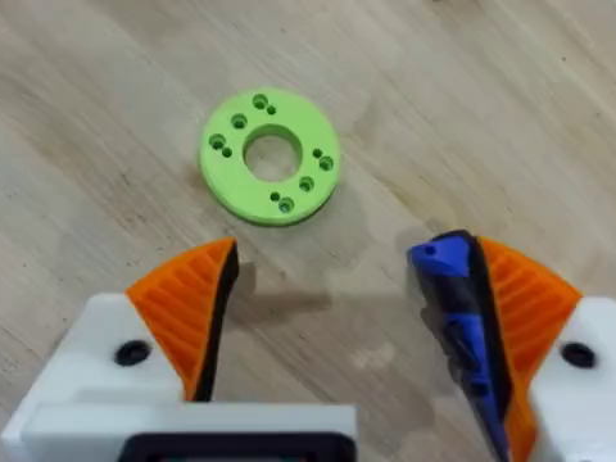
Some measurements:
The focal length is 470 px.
The camera sees the screwdriver located at (458,322) at a depth of 29.8 centimeters.
Comparing how far point (579,272) and point (19,126) are from the camera, the nearer is point (19,126).
The depth of point (230,202) is 29.2 centimeters.
The scene depth at point (281,295) is 30.9 centimeters.
The distance from the camera to point (27,353) is 28.2 centimeters.
Seen from the camera, point (300,77) lies at a depth of 33.1 centimeters.
